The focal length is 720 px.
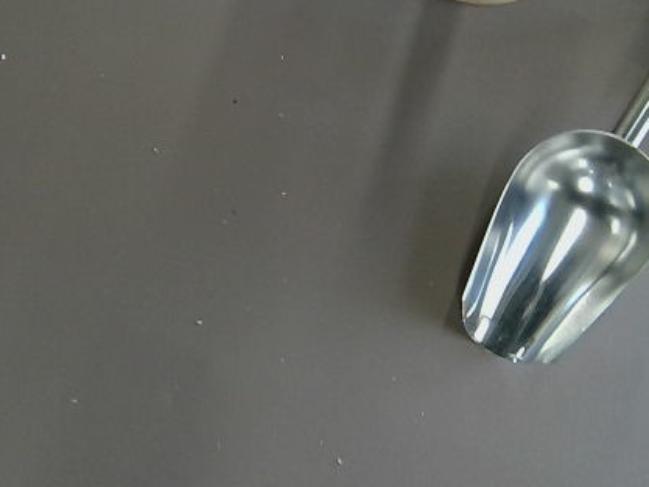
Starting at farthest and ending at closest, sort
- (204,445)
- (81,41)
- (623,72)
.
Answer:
(623,72) > (81,41) > (204,445)

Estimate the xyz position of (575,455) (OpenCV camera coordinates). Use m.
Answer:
(0.153, 0.130, 0.449)

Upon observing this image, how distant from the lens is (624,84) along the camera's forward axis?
1.616 feet

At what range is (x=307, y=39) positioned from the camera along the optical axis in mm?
474

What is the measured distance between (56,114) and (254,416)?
225 mm

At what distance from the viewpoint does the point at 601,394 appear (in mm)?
457

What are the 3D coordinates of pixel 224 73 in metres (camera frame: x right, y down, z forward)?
(-0.065, -0.111, 0.464)

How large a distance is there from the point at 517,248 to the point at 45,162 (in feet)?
0.970

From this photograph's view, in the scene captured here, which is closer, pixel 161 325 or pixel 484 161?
pixel 161 325

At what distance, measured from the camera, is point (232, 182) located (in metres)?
0.453

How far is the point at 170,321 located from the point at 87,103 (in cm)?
14.8

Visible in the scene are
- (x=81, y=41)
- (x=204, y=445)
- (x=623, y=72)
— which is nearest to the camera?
(x=204, y=445)

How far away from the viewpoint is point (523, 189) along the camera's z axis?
1.440 feet

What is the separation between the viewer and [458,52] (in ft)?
1.587

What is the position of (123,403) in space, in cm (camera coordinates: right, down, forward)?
(-11.9, 9.5, 42.5)

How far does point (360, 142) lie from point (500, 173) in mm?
94

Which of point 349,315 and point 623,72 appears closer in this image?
point 349,315

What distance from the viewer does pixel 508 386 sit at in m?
0.452

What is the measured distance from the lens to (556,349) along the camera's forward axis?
1.434 feet

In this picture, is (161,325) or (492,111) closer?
(161,325)

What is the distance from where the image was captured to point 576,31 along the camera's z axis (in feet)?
1.625

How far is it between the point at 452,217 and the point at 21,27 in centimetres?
30.3

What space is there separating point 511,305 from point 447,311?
39mm
